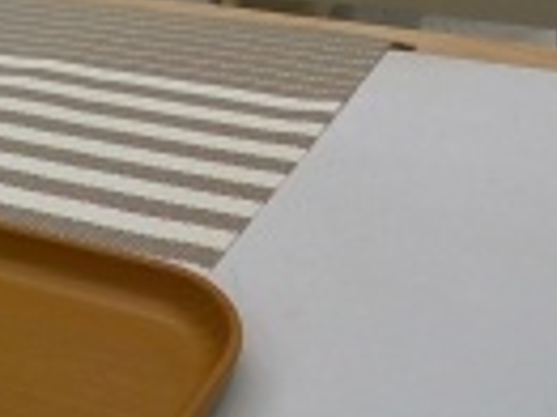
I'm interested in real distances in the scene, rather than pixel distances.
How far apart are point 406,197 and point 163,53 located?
0.17 metres

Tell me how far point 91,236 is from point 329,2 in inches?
51.86

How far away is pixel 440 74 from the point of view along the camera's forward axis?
420 millimetres

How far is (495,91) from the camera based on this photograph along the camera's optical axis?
40.5cm

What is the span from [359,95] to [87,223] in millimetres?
149

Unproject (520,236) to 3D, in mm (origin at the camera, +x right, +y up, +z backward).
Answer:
(74, -10, -299)

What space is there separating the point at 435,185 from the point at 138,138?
110mm

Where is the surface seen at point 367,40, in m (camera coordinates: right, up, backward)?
(0.040, 0.078, -0.459)

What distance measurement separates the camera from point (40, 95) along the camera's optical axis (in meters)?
0.39

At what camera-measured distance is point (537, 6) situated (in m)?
1.46

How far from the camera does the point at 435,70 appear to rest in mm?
427

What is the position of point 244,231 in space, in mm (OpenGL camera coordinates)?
(-12, -8, -295)

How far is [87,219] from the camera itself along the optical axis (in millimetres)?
296

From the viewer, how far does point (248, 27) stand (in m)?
0.47

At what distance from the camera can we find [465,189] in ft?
1.07

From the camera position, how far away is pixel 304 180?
32.6 cm

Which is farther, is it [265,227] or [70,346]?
[265,227]

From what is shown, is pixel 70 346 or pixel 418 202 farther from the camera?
pixel 418 202

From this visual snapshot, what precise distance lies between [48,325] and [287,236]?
85 mm

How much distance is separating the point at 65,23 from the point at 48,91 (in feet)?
0.31
